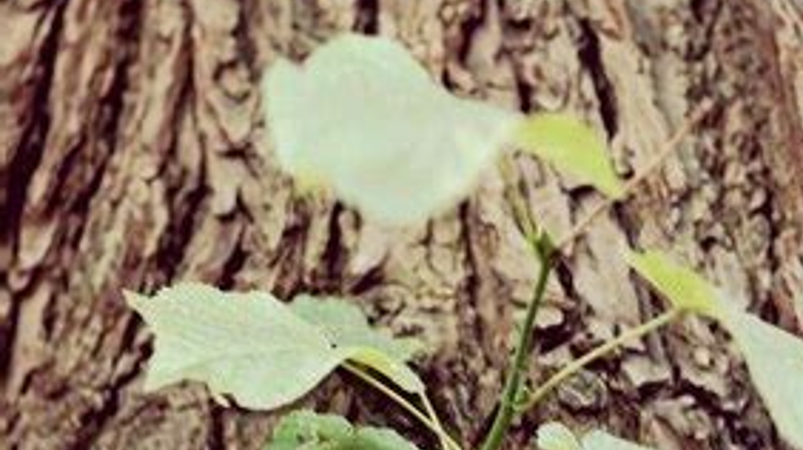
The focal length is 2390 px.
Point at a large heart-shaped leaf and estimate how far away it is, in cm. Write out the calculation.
Location: (405, 132)
Endpoints: (266, 106), (613, 169)
Size in the image = √((613 − 266)² + (169 − 106)²) = 353 px
True size ≈ 6.8 cm
Depth = focal length × true size / size in the image = 2390 × 6.8 / 353 = 46.0 cm
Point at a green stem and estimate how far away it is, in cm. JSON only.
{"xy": [505, 397], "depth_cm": 57.6}
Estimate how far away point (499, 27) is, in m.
0.712
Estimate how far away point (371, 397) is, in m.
0.660
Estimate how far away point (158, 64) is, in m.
0.718
